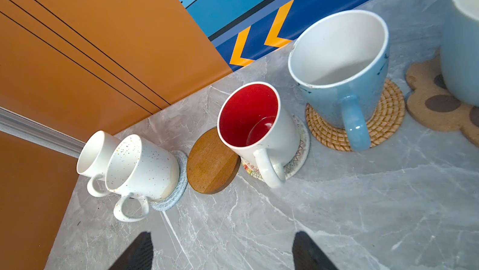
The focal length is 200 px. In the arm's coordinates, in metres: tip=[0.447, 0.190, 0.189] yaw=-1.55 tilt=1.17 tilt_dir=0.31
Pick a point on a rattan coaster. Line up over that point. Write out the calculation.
Rattan coaster: pixel (388, 116)
Going straight down, the gripper lands at: (317, 261)
Gap right in the image ≈ 0.112 m
Gap up in the image ≈ 0.127 m
Image right, in the arm's axes = (cos(yaw), sin(yaw)) = (cos(-1.55), sin(-1.55)) = (0.021, -1.000)
Image up, in the arm's axes = (-sin(yaw), cos(yaw)) = (1.000, 0.021)
Move = gap right * image right + gap up * image up = 0.112 * (0.021, -1.000) + 0.127 * (1.000, 0.021) = (0.129, -0.109) m
New position = tip + move = (0.447, 0.190) + (0.129, -0.109) = (0.576, 0.081) m
Distance to move = sqrt(0.129^2 + (-0.109)^2) = 0.169 m
Lined up already (within 0.02 m)? 0.169 >= 0.02, so no
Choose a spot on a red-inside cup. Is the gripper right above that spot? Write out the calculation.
Red-inside cup: pixel (256, 125)
Going straight down, the gripper lands at: (317, 261)
Gap right in the image ≈ -0.042 m
Gap up in the image ≈ 0.164 m
Image right, in the arm's axes = (cos(yaw), sin(yaw)) = (cos(-1.55), sin(-1.55)) = (0.021, -1.000)
Image up, in the arm's axes = (-sin(yaw), cos(yaw)) = (1.000, 0.021)
Move = gap right * image right + gap up * image up = -0.042 * (0.021, -1.000) + 0.164 * (1.000, 0.021) = (0.163, 0.045) m
New position = tip + move = (0.447, 0.190) + (0.163, 0.045) = (0.610, 0.235) m
Distance to move = sqrt(0.163^2 + 0.045^2) = 0.169 m
Lined up (within 0.02 m)? 0.169 >= 0.02, so no
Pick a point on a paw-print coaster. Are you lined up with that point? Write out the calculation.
Paw-print coaster: pixel (445, 113)
Going straight down, the gripper lands at: (317, 261)
Gap right in the image ≈ 0.153 m
Gap up in the image ≈ 0.111 m
Image right, in the arm's axes = (cos(yaw), sin(yaw)) = (cos(-1.55), sin(-1.55)) = (0.021, -1.000)
Image up, in the arm's axes = (-sin(yaw), cos(yaw)) = (1.000, 0.021)
Move = gap right * image right + gap up * image up = 0.153 * (0.021, -1.000) + 0.111 * (1.000, 0.021) = (0.114, -0.151) m
New position = tip + move = (0.447, 0.190) + (0.114, -0.151) = (0.561, 0.039) m
Distance to move = sqrt(0.114^2 + (-0.151)^2) = 0.189 m
Lined up (within 0.02 m)? 0.189 >= 0.02, so no
